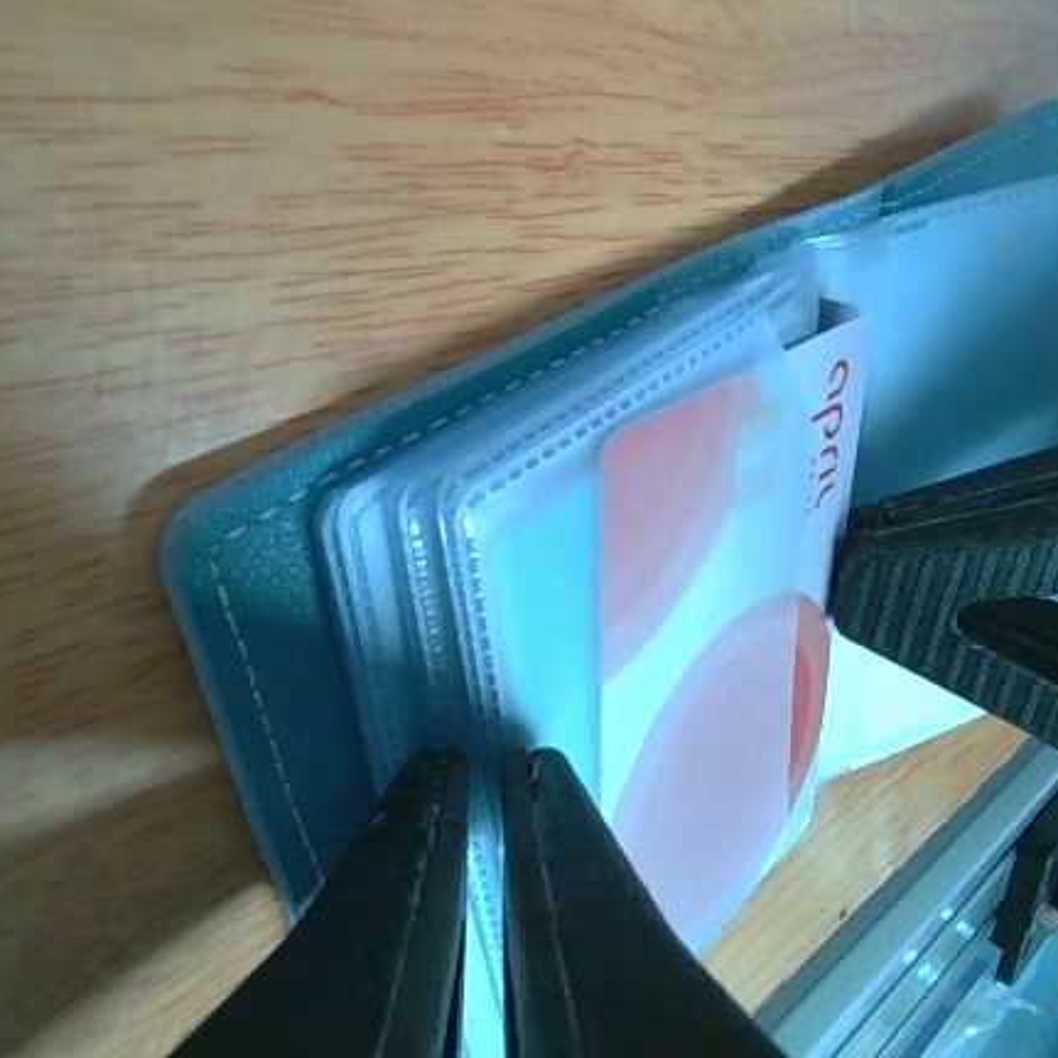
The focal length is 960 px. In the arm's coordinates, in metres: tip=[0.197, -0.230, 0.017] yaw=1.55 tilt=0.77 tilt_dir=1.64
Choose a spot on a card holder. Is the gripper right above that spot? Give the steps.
Card holder: pixel (254, 602)
Spot straight below the gripper: (484, 801)
Error right in the picture ≈ -0.019 m
Error up in the picture ≈ 0.027 m
Picture right, in the arm's axes = (cos(yaw), sin(yaw)) = (cos(1.55), sin(1.55)) = (0.021, 1.000)
Picture up, in the arm's axes = (-sin(yaw), cos(yaw)) = (-1.000, 0.021)
Move = error right * picture right + error up * picture up = -0.019 * (0.021, 1.000) + 0.027 * (-1.000, 0.021) = (-0.027, -0.018) m
Target = tip + move = (0.197, -0.230) + (-0.027, -0.018) = (0.170, -0.248) m
Length of the move = sqrt((-0.027)^2 + (-0.018)^2) = 0.032 m
Lined up (within 0.02 m)? 0.032 >= 0.02, so no
